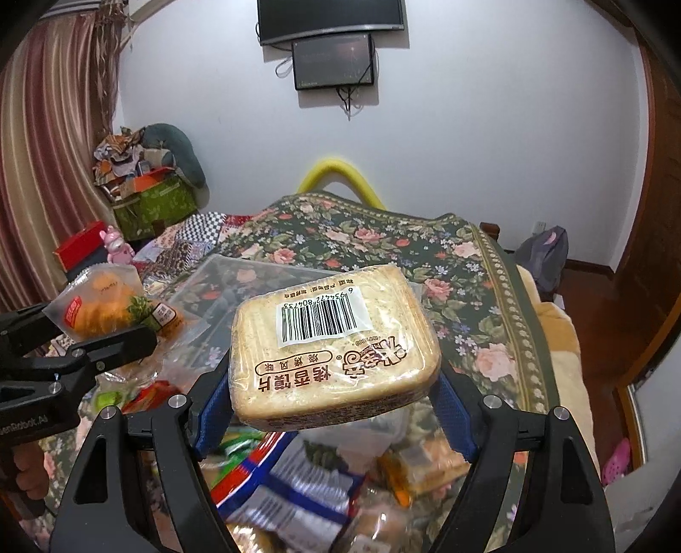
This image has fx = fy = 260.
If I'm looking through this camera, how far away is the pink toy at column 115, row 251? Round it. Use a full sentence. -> Along the camera's viewing axis, the pink toy at column 115, row 251 is 0.78 m out.
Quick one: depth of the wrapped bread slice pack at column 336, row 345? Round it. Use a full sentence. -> The camera sees the wrapped bread slice pack at column 336, row 345 at a depth of 0.09 m.
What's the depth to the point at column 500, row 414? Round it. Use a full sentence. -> From the viewpoint of this photo, the point at column 500, row 414 is 0.06 m away.
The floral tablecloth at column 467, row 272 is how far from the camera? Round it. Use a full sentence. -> The image puts the floral tablecloth at column 467, row 272 at a depth of 0.41 m.
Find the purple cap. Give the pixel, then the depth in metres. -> No purple cap in view, so I can't say.
